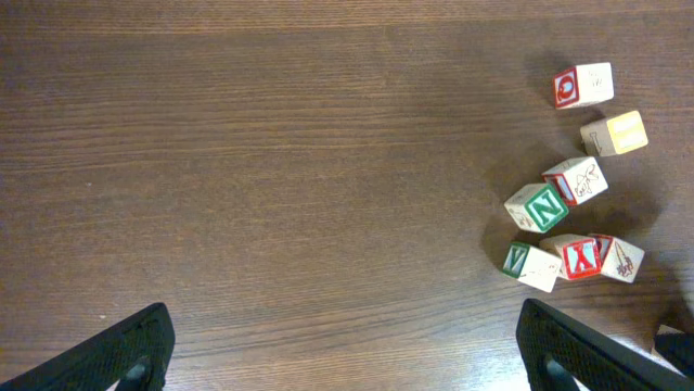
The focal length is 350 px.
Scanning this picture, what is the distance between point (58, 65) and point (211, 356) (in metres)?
0.271

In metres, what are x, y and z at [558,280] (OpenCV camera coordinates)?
(0.191, 0.077, 0.318)

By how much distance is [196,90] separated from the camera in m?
0.294

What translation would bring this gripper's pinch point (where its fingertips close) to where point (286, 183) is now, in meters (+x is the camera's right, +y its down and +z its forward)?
(-0.052, -0.045, 0.203)

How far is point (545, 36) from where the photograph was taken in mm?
319

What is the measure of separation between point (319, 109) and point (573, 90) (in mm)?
214

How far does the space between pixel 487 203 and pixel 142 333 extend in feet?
0.946

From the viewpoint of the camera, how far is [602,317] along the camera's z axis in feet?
1.054

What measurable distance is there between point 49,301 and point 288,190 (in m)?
0.213

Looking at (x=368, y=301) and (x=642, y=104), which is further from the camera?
(x=642, y=104)

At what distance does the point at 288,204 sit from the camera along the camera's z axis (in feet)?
0.979

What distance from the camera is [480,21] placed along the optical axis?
31.4 centimetres

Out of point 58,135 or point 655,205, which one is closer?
point 58,135

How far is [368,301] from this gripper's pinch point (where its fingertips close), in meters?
0.216

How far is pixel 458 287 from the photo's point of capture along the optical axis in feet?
1.014

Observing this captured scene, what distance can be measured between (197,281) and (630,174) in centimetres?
40.1

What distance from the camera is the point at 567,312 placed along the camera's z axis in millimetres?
318

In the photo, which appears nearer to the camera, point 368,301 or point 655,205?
point 368,301

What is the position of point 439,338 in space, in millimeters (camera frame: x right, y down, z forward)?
(80, 125, 308)

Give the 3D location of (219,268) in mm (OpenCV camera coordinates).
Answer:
(-108, 61, 294)

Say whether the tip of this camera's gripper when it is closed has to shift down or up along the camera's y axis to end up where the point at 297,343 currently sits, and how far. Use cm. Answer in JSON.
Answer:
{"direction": "down", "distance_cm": 9.2}

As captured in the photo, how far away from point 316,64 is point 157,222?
7.37 inches

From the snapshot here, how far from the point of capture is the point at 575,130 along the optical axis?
32.0 cm

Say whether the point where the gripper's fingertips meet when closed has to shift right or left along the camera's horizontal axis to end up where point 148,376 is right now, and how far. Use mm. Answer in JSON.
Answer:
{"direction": "left", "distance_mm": 47}

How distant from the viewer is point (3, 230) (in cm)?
28.0
